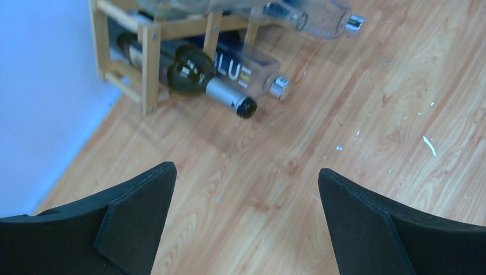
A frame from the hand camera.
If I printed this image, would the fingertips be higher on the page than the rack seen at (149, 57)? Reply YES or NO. NO
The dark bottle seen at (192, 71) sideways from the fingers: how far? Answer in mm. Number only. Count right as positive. -78
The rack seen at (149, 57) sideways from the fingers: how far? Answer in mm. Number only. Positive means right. -123
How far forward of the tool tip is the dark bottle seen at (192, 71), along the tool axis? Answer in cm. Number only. 20.3
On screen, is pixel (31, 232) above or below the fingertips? below
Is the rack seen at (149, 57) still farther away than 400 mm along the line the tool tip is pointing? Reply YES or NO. NO
